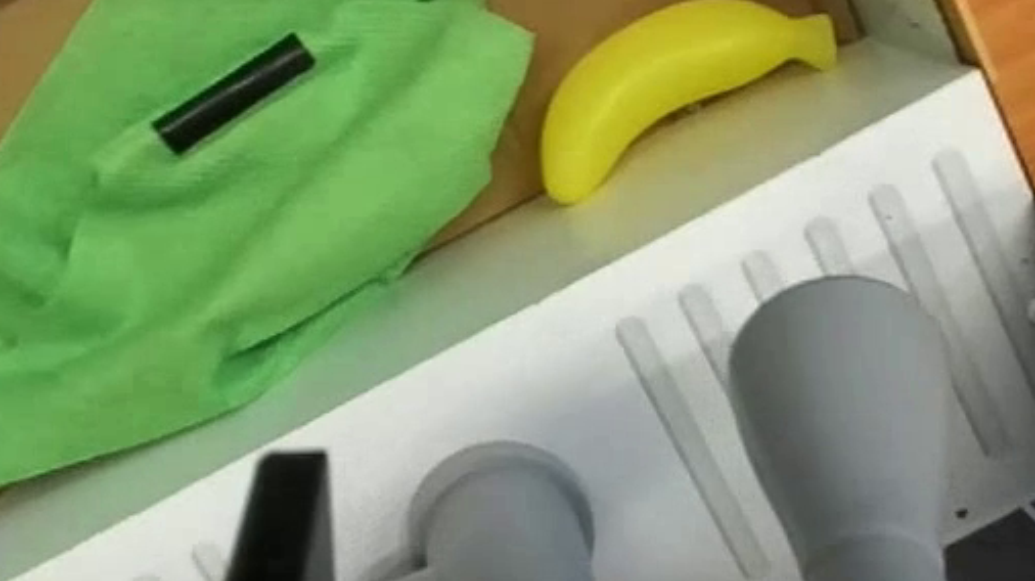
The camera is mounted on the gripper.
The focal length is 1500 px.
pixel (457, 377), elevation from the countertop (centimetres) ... 0.0
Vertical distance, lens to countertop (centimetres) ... 37.5
